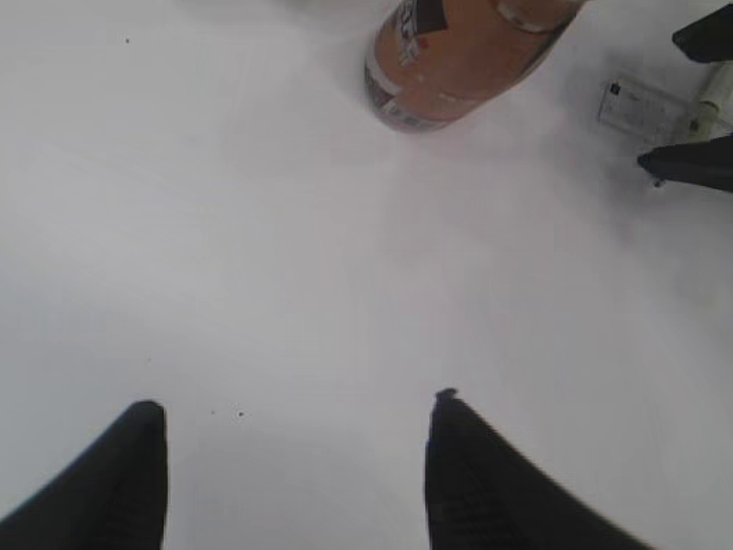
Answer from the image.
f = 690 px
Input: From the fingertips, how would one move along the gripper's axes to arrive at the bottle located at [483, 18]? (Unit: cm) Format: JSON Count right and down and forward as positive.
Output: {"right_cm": 6, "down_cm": -7, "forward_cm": 15}
